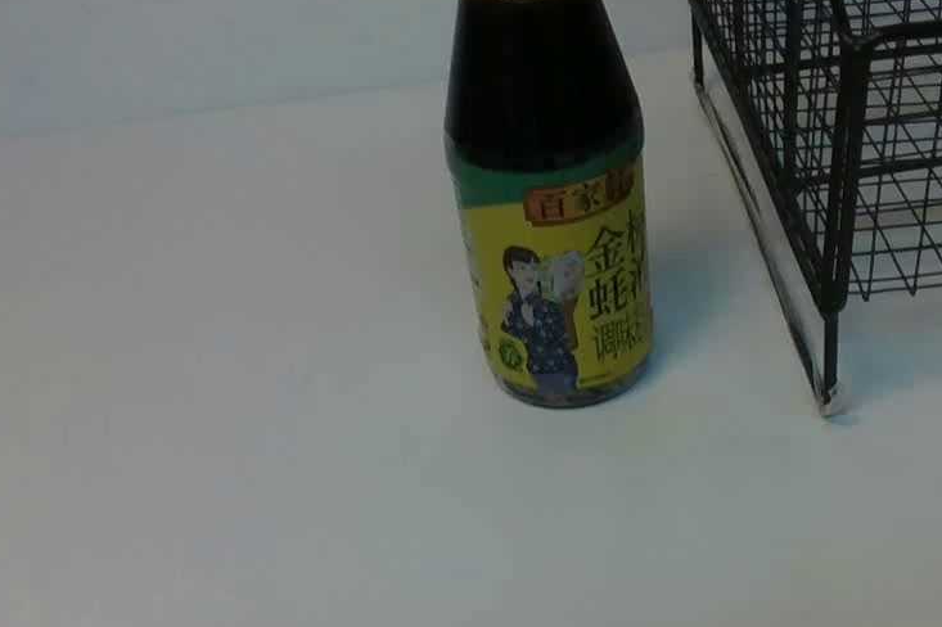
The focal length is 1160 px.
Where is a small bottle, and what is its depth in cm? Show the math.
Location: (544, 122)
Edges: (459, 198), (643, 189)
Apparent size = √((643 - 459)² + (198 - 189)²) = 184 px
Real size ≈ 5.4 cm
Distance = focal length · real size / apparent size = 1160 · 5.4 / 184 = 34.0 cm
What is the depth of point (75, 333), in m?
0.421
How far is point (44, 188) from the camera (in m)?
0.507
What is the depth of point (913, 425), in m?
0.359
